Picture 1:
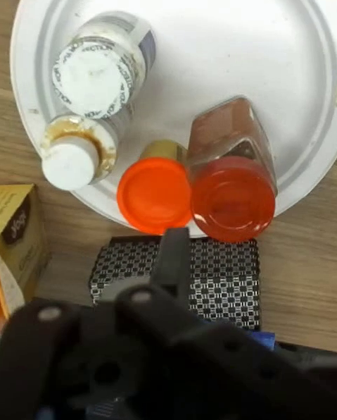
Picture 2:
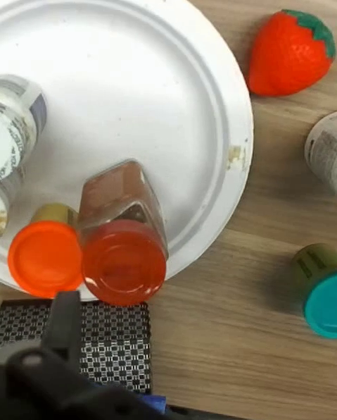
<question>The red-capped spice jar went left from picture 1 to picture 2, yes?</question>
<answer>yes</answer>
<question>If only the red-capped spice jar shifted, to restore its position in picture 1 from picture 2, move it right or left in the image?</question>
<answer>right</answer>
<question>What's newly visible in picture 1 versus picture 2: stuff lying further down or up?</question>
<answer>down</answer>
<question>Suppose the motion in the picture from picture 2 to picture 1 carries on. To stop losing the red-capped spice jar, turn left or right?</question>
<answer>right</answer>
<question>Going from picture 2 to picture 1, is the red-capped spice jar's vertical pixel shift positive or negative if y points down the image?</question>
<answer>negative</answer>
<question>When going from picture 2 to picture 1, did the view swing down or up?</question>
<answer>down</answer>
